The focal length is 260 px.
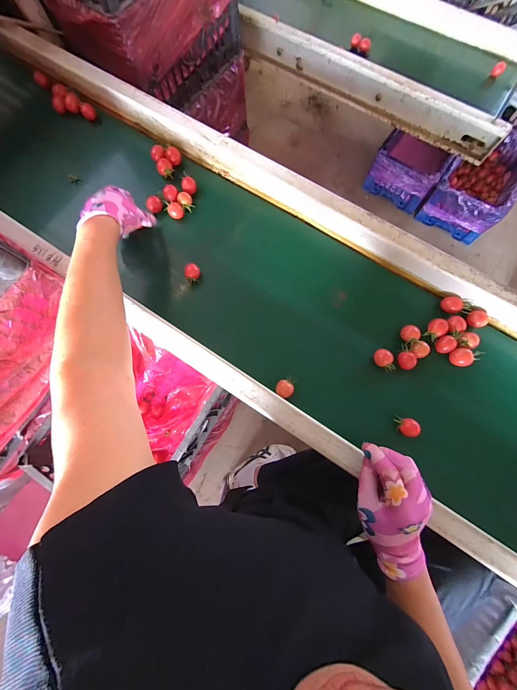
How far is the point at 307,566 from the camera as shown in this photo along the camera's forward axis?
28.0 cm

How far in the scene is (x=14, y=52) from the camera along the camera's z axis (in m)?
0.58

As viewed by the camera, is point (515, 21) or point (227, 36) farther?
point (515, 21)

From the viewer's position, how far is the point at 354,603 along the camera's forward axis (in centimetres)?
26.3

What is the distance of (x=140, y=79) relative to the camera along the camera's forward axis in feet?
1.90

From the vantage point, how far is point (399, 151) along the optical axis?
1.13m

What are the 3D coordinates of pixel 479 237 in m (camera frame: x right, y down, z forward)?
(0.892, -0.431, 1.063)

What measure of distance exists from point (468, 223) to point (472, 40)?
1.832 feet

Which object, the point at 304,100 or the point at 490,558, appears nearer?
the point at 490,558

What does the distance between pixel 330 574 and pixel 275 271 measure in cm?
44.7

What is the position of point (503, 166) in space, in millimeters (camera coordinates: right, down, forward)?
(986, -719, 1061)

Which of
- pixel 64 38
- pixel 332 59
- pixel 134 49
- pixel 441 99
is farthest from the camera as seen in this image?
pixel 332 59

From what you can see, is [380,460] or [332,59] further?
[332,59]

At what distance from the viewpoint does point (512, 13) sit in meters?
1.04

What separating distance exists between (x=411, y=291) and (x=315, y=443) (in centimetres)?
32.0

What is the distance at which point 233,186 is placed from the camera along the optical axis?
1.733 ft

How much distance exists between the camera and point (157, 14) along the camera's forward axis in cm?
52.8

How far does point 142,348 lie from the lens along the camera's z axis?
0.60 meters

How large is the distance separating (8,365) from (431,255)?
0.68 m

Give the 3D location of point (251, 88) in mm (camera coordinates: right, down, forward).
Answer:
(-33, -1269, 1307)

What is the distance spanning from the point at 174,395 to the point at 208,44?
2.921 ft

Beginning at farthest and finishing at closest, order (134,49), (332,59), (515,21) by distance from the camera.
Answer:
(515,21) > (332,59) > (134,49)

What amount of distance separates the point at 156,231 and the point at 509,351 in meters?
0.67
